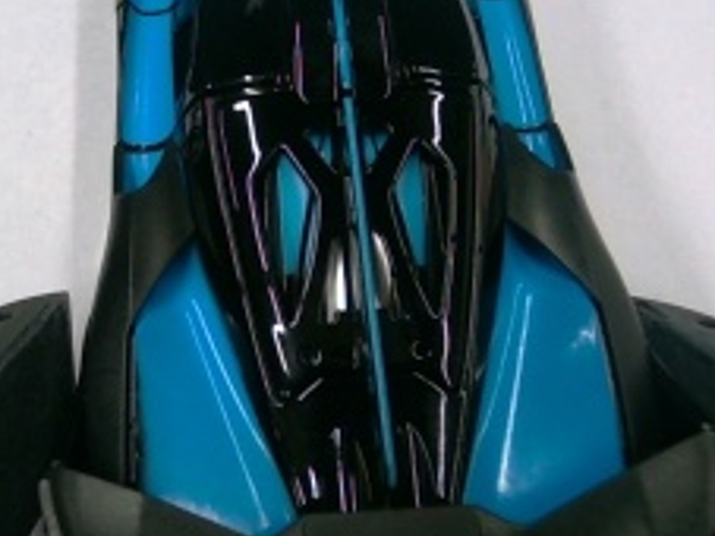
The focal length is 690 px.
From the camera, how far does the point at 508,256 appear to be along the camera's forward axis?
0.267 feet

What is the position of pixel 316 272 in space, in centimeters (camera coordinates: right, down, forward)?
(-0.5, 0.1, 7.5)

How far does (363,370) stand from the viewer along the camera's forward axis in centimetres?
7.2

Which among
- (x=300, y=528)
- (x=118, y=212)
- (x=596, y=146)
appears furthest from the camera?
(x=596, y=146)

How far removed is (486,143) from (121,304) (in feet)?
0.154

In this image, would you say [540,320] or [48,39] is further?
[48,39]

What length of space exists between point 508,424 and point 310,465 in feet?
0.070

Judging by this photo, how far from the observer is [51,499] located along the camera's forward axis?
66 mm

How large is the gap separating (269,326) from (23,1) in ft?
0.343

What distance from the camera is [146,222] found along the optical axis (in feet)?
0.256

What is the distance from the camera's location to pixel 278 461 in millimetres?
69

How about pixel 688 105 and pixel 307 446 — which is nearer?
pixel 307 446

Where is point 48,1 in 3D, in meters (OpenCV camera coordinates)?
(-0.063, -0.055, 0.134)

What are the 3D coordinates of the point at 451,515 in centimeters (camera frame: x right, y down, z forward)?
(0.8, 2.2, 6.1)

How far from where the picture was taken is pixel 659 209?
12.4 centimetres

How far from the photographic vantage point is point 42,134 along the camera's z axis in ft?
0.396

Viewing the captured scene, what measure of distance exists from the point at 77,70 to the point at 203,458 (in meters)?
0.091

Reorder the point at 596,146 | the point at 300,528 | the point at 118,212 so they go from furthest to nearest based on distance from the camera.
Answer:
the point at 596,146
the point at 118,212
the point at 300,528

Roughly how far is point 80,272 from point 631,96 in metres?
0.105

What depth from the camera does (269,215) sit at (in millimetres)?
76

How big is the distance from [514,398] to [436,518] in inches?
0.73

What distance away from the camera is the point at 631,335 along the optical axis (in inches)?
3.19
